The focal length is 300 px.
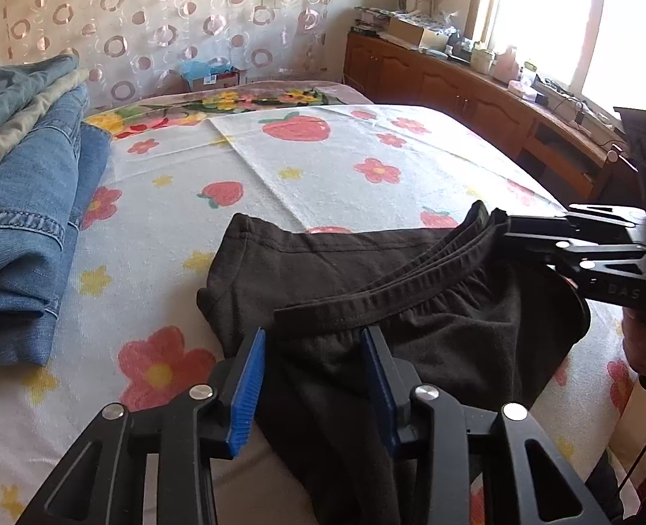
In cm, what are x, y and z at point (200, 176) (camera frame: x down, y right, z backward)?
(-7.2, -10.1, -23.1)

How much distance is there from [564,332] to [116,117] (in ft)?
4.439

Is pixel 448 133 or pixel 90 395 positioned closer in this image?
pixel 90 395

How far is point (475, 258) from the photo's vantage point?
0.163m

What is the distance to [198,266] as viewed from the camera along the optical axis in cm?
17.2

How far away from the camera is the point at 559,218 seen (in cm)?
16.6

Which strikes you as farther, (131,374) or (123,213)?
(123,213)

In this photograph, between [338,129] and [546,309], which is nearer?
[546,309]

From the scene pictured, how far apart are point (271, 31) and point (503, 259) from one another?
6.654ft

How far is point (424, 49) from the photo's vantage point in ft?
4.332

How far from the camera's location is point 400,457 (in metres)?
0.063

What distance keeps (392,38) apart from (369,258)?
6.258 ft

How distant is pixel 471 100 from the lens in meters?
1.190

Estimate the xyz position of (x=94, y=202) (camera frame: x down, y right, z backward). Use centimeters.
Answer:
(-5.1, -19.2, -19.9)

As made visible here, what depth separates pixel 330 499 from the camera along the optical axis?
9.2 cm

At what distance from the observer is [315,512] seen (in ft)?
0.304

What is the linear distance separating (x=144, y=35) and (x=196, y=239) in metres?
1.908

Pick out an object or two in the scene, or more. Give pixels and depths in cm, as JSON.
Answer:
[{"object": "dark brown pants", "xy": [418, 326], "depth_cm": 13.7}]
